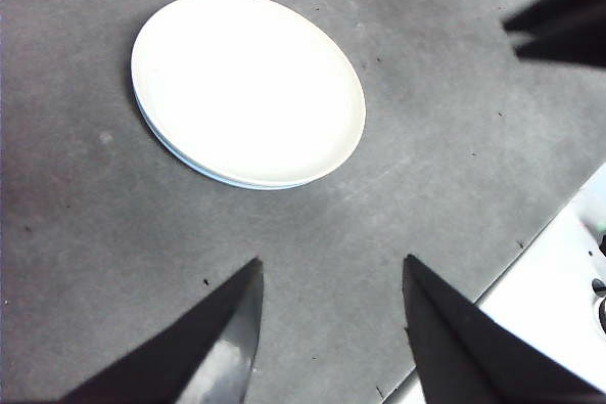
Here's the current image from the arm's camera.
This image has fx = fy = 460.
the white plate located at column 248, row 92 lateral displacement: 8 centimeters left
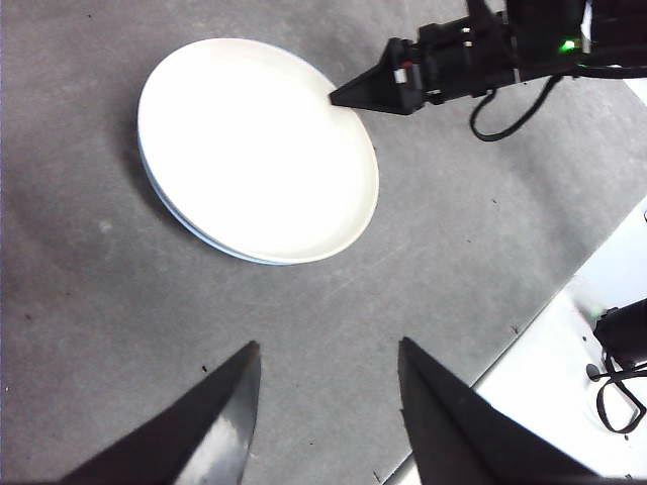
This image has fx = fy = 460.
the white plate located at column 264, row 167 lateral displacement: 6 centimeters left
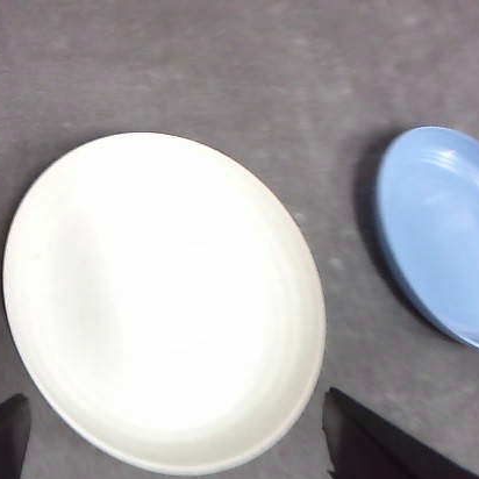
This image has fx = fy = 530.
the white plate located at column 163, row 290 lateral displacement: 1 centimeter left
